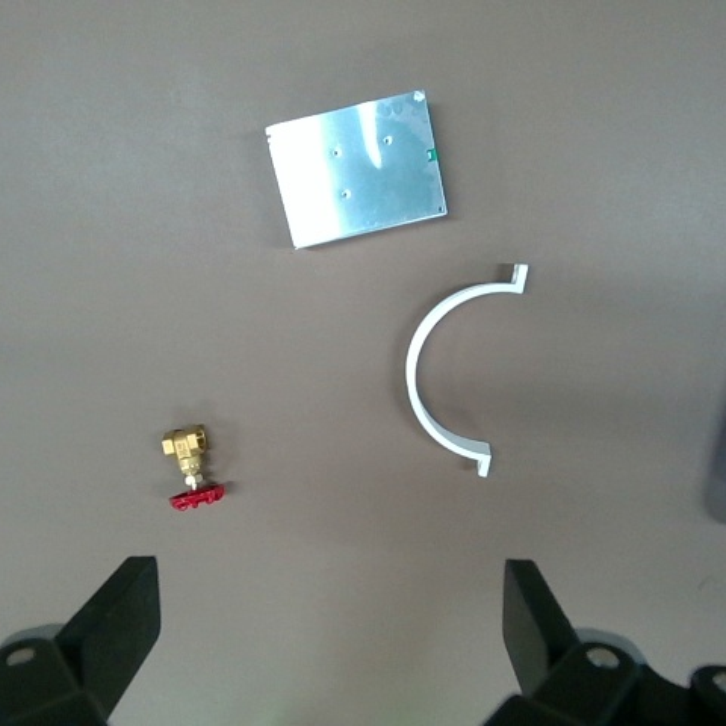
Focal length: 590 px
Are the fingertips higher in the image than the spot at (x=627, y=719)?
yes
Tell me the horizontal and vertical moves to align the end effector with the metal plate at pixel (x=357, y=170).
0.2 cm to the right, 19.5 cm up
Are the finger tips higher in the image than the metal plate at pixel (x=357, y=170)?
no
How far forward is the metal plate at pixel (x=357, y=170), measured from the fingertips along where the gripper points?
32.6 cm
